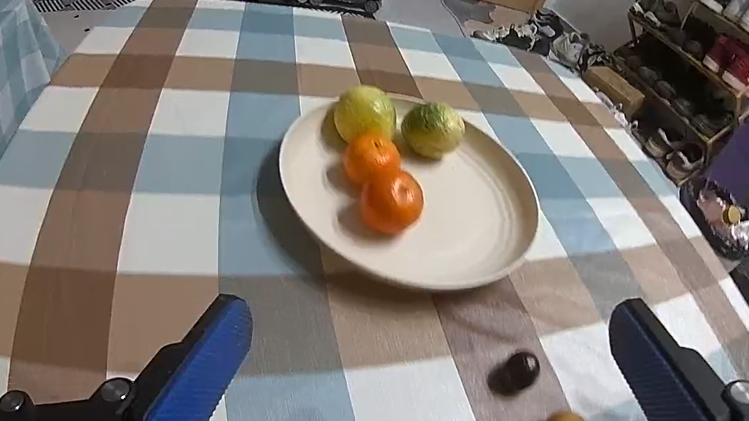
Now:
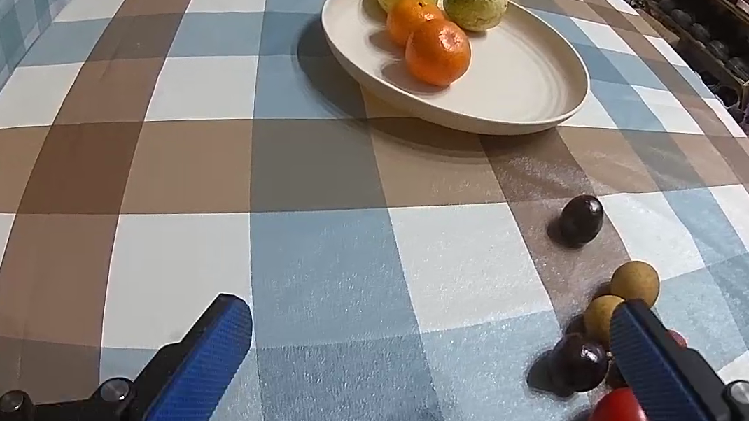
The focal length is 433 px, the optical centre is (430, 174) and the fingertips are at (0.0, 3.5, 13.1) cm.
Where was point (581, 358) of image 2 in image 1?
out of view
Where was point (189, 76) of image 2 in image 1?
[155, 219]
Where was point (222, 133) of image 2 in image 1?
[190, 289]
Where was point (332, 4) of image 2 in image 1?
[290, 140]
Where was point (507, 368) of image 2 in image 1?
out of view
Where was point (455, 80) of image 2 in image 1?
[407, 229]
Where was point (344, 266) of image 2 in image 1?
out of view
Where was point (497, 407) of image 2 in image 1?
out of view
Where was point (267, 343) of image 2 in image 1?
out of view
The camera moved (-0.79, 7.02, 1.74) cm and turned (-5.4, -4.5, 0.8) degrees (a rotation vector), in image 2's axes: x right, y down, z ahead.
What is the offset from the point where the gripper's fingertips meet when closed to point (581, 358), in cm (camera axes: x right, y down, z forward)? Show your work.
Same point in image 1: out of view, so can't triangulate
Depth ≈ 15.5 cm
Right of the camera ≈ 6.1 cm
Down from the camera ≈ 7.4 cm
From the fingertips = (right, down, depth) - fingertips = (6.1, 7.4, 15.5) - (0.0, 3.5, 13.1) = (6.1, 3.9, 2.4) cm
Between the fingers? no
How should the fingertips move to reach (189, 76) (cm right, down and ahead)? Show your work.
Same point in image 1: (155, 219)
Lens distortion: too large to triangulate
Depth ≈ 23.7 cm
Right of the camera ≈ -15.2 cm
Down from the camera ≈ -6.2 cm
From the fingertips = (right, down, depth) - fingertips = (-15.2, -6.2, 23.7) - (0.0, 3.5, 13.1) = (-15.2, -9.7, 10.6) cm
Between the fingers? no
